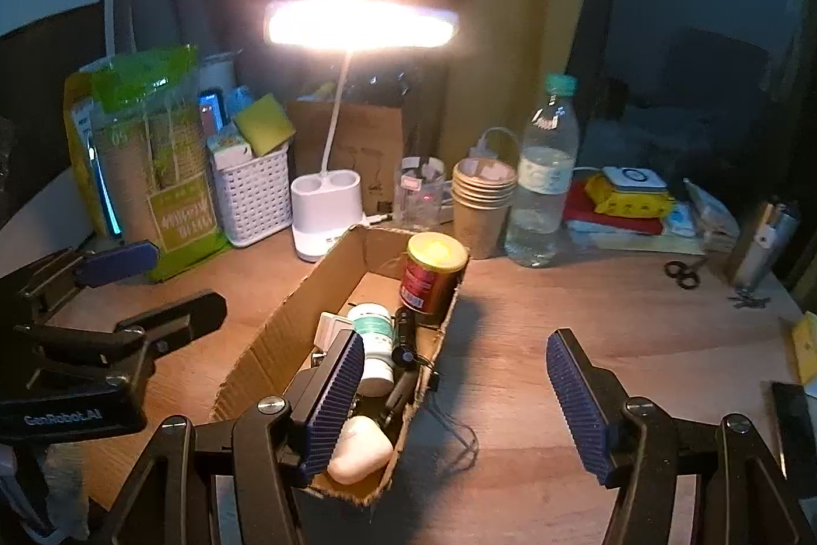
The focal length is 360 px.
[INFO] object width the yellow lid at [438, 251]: 5.7 centimeters
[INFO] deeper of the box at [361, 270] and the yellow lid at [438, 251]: the box
